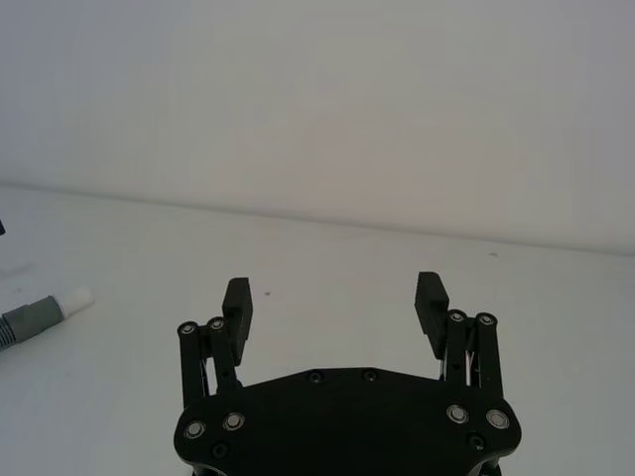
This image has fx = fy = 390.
Is it the surface at (599,287) or the surface at (75,398) that's farther from the camera? Reply in plain English.
Looking at the surface at (599,287) and the surface at (75,398), the one further back is the surface at (599,287).
Find the distance between the surface at (532,67) and the camera. A rough figure will do. Reply in plain English.
From the look of it, the surface at (532,67) is 40 cm from the camera.
How far is the surface at (234,86) from me, looking through this camera? A rough figure will do. Reply in plain English.
From the lens, the surface at (234,86) is about 46 cm away.
If I drew a straight line from the surface at (504,334) to the surface at (251,347), how long would it be? A rough figure will do. Reply in plain English.
In the real scene, the surface at (504,334) and the surface at (251,347) are separated by 24 cm, point to point.
Could you check which is nearer to the camera, the surface at (504,334) or the surface at (421,107)? Reply in plain English.
Weighing the surface at (504,334) against the surface at (421,107) for camera distance, the nearer is the surface at (504,334).
Could you tell me how far apart the surface at (421,107) and the surface at (532,67) really are? A rough figure will do. Reply in plain English.
The straight-line distance between the surface at (421,107) and the surface at (532,67) is 12 cm.
